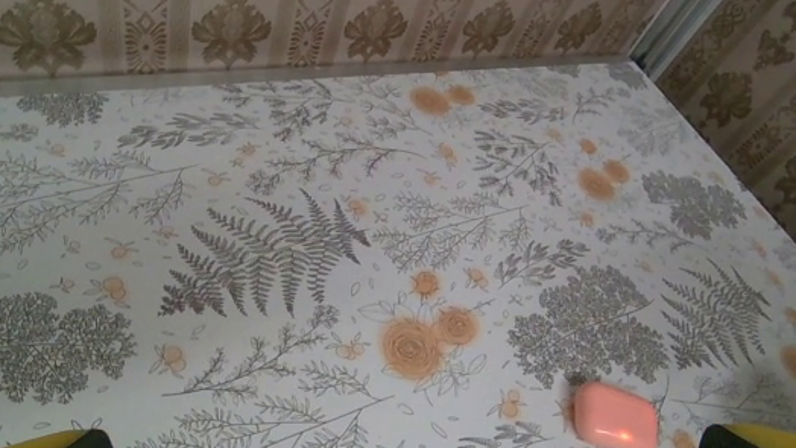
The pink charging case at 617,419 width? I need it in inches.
1.6
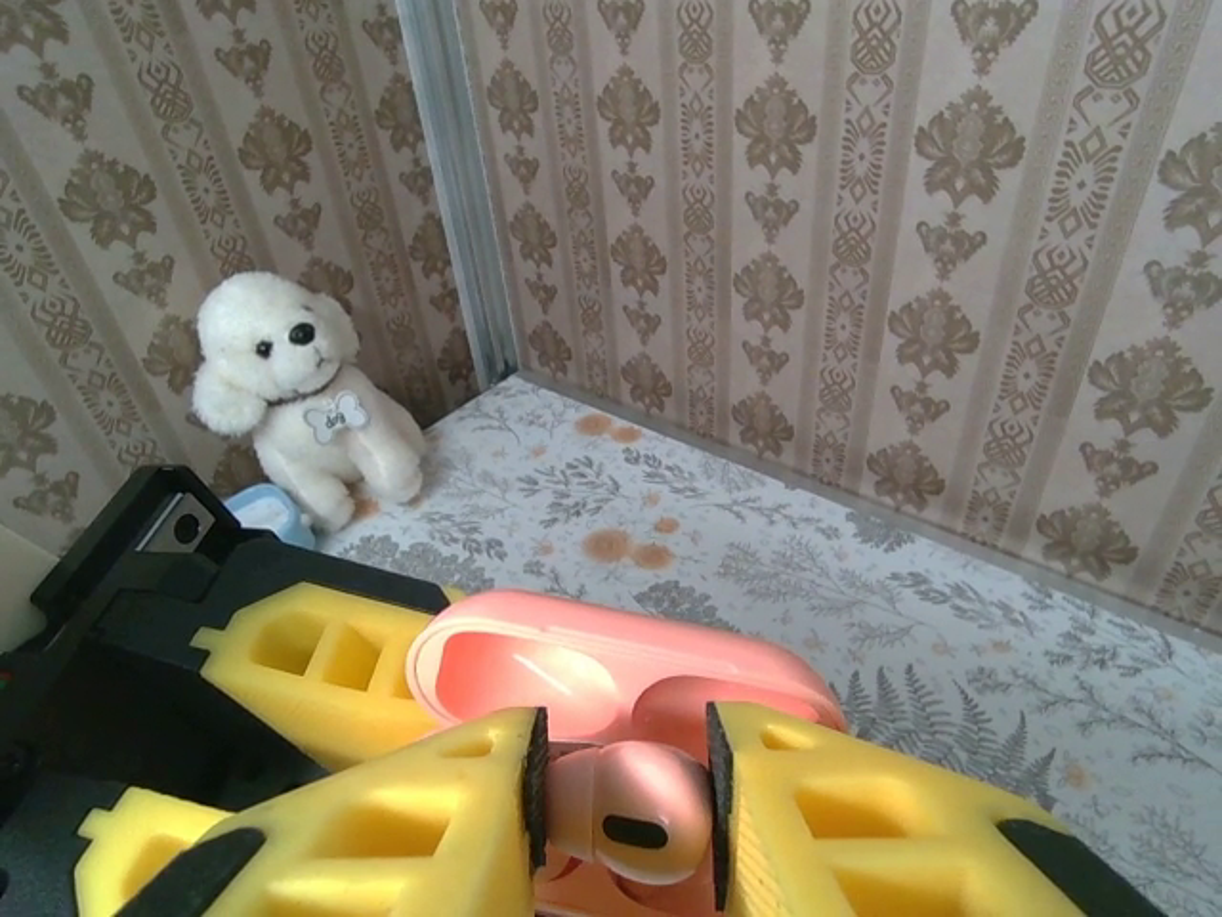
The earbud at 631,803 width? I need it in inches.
0.7
